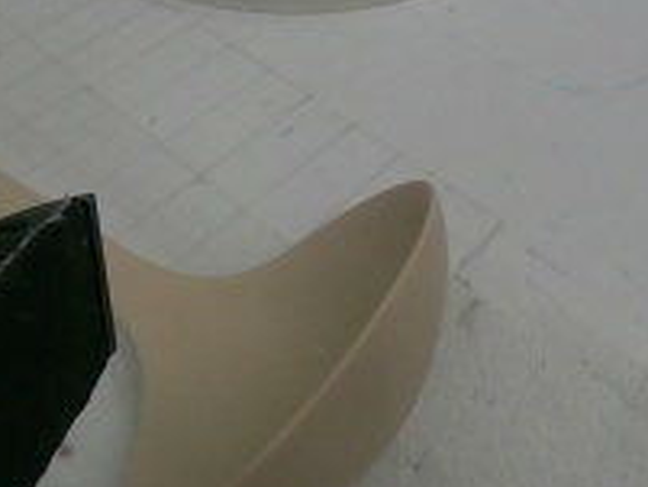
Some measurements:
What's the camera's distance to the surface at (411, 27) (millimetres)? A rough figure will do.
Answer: 253
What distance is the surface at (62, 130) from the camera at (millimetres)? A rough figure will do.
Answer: 225
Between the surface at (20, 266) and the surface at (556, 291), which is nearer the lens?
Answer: surface at (20, 266)
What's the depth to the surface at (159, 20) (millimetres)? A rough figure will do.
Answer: 258
